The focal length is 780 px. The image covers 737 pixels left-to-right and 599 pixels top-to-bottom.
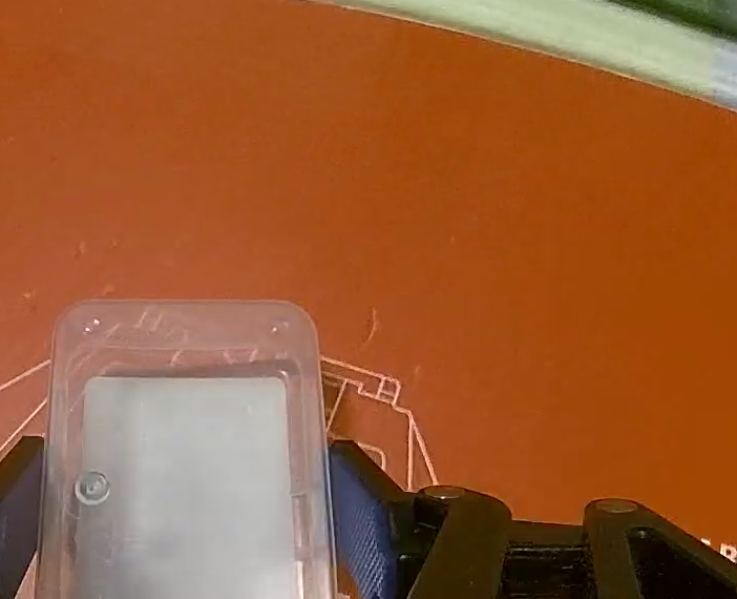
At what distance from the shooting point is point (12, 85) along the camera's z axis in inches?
9.31

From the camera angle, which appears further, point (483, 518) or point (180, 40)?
point (180, 40)

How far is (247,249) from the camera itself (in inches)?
8.24

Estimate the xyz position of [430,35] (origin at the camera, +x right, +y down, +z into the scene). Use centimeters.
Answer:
(2.4, -8.8, 25.6)

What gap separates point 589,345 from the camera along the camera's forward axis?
0.201 meters

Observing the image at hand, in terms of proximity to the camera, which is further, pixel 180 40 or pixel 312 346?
pixel 180 40

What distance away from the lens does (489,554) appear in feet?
0.284

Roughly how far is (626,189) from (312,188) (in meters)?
0.095

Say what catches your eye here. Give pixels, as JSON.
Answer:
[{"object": "clear plastic case", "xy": [186, 447]}]

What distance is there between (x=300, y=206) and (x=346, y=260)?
0.022m

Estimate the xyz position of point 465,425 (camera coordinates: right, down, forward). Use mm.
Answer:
(24, 30, 188)

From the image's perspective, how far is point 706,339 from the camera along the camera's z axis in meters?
0.204

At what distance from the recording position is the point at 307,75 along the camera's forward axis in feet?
0.800

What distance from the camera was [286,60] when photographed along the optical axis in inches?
9.69

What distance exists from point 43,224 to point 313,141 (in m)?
0.083

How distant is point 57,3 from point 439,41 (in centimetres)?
13.9

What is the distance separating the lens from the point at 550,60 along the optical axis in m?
0.253

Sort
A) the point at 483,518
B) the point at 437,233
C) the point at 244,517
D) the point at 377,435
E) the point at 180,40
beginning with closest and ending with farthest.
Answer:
the point at 483,518, the point at 244,517, the point at 377,435, the point at 437,233, the point at 180,40
